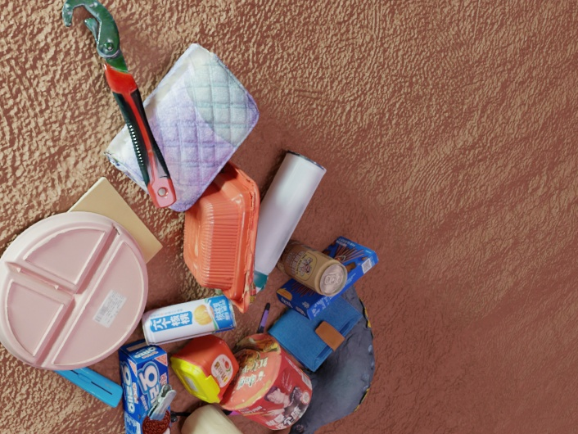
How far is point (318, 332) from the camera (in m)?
1.255
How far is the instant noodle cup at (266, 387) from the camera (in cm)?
121.8
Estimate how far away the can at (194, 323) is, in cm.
110.8
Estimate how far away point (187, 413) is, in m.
1.256
